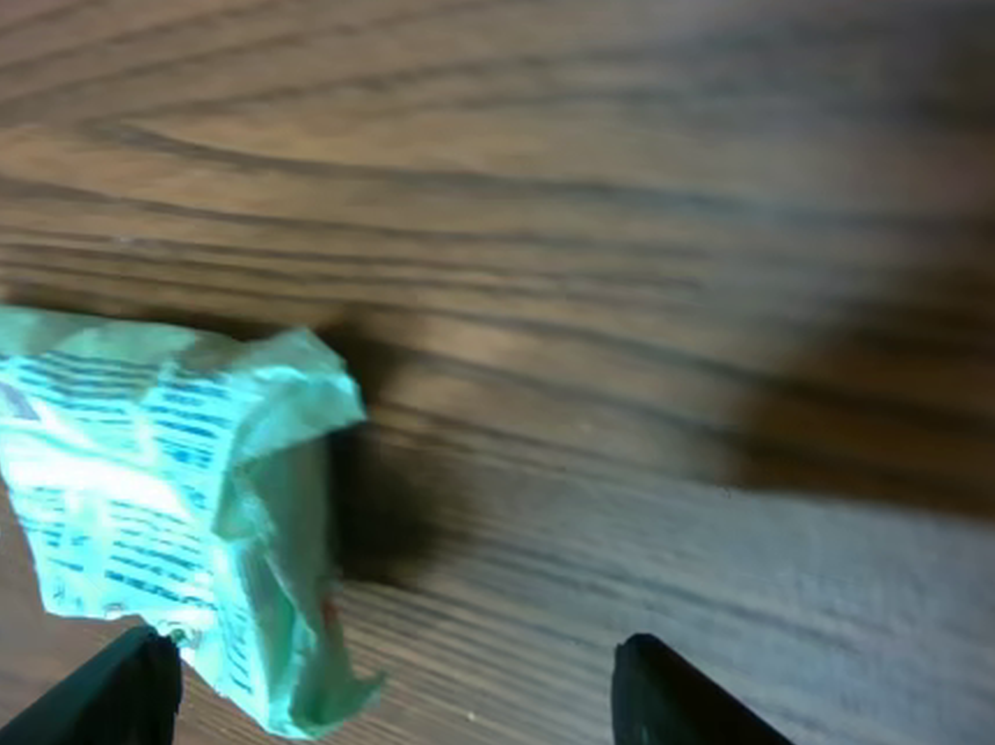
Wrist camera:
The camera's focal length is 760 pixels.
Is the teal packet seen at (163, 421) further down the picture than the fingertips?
No.

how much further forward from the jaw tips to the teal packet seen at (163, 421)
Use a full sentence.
The approach-axis offset between the TCP and the teal packet seen at (163, 421) is 4.3 centimetres.

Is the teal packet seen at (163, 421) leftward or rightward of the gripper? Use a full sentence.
To line up with the teal packet seen at (163, 421), the gripper must shift left.

